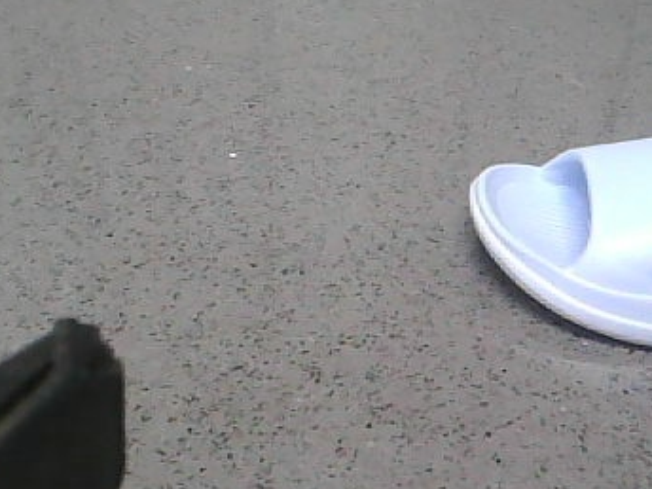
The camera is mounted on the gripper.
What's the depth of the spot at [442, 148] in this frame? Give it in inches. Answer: Somewhere near 19.1 in.
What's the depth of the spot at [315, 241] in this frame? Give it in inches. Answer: Somewhere near 16.3 in.
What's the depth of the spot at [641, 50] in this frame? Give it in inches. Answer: Somewhere near 23.5 in.
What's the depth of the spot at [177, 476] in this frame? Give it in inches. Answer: Somewhere near 12.1 in.
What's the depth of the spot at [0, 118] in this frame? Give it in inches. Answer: Somewhere near 19.8 in.
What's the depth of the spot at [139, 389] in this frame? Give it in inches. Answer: Somewhere near 13.4 in.
